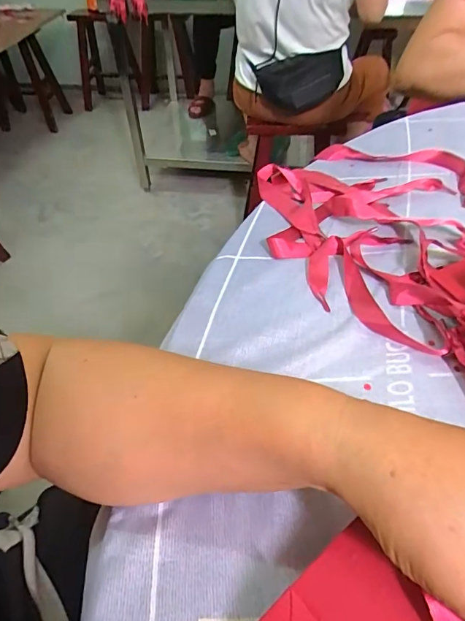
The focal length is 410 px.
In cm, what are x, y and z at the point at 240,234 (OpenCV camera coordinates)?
(0.9, -8.1, 44.0)

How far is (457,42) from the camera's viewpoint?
69.8 centimetres

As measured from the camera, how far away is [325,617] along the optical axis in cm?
19.6

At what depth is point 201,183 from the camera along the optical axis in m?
2.182

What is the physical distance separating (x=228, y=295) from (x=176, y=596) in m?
0.231

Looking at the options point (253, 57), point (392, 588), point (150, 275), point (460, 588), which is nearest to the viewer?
point (460, 588)

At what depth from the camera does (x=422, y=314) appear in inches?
14.04

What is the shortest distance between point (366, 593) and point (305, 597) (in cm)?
2.9

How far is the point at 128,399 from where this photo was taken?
228mm

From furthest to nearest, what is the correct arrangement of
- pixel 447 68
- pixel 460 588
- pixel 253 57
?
pixel 253 57 → pixel 447 68 → pixel 460 588

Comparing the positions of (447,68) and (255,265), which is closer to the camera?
(255,265)

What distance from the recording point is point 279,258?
0.408 metres

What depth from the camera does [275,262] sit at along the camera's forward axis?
406 millimetres

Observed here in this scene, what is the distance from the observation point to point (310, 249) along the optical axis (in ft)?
1.358

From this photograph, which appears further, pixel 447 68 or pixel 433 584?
pixel 447 68

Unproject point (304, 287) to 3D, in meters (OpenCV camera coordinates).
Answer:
(0.066, -0.021, 0.379)

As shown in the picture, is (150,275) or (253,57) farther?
(150,275)

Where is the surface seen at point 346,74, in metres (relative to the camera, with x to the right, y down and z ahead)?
(0.344, -0.712, 1.243)

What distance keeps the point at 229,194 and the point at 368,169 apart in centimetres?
171.3

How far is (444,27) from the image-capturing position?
0.704m

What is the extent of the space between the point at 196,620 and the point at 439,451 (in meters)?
0.158

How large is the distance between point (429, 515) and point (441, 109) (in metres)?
0.688

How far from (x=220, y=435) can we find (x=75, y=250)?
1.754m
